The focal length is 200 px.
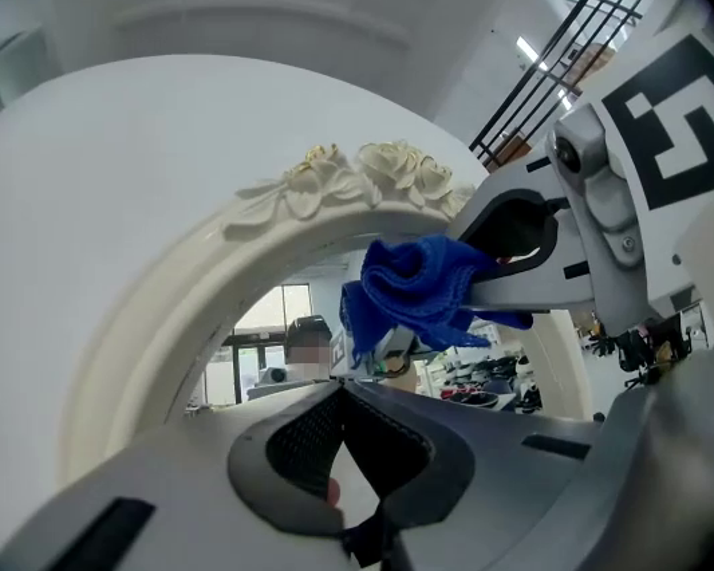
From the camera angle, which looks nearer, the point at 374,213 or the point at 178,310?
the point at 178,310

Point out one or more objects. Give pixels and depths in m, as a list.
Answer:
- cloth [422, 286]: 0.106 m

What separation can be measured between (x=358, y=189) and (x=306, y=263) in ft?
0.232

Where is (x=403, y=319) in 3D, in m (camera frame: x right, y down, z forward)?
(0.025, 0.018, 0.107)

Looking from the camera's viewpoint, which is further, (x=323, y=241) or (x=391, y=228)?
(x=391, y=228)

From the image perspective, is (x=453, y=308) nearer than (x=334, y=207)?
Yes

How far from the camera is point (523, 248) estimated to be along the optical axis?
133 millimetres

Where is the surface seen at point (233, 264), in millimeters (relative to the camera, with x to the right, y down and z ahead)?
(-66, -11, 96)

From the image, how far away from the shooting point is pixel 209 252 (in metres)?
0.091

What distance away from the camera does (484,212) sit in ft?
0.395

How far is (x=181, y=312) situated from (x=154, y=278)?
25 millimetres

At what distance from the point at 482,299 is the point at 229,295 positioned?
0.147 m

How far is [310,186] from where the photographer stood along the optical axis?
0.126 metres

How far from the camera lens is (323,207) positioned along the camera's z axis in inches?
5.17

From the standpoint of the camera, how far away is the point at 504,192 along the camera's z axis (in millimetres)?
108

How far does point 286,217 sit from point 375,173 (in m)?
0.085

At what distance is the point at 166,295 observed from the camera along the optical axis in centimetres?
7.4

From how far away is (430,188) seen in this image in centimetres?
17.7
